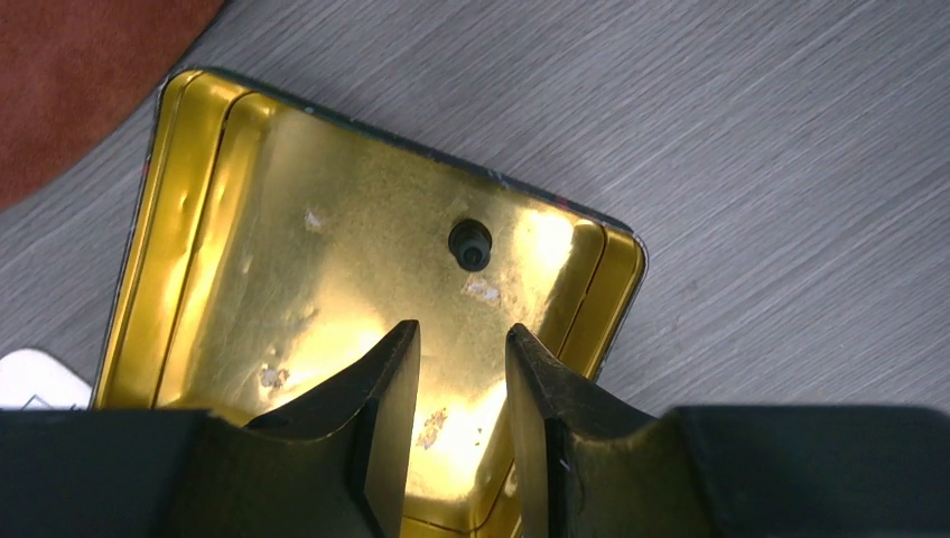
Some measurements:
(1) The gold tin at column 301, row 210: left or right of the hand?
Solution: I'd say left.
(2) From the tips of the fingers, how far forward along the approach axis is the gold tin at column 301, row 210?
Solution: Around 3 in forward.
